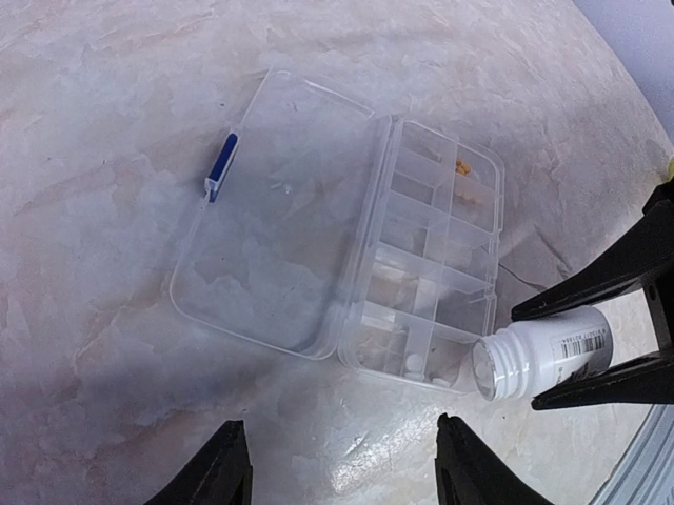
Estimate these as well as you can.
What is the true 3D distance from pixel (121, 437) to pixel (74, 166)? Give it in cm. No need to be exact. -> 12
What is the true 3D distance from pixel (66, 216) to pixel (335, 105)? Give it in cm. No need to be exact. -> 14
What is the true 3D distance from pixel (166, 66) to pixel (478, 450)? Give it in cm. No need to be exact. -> 21
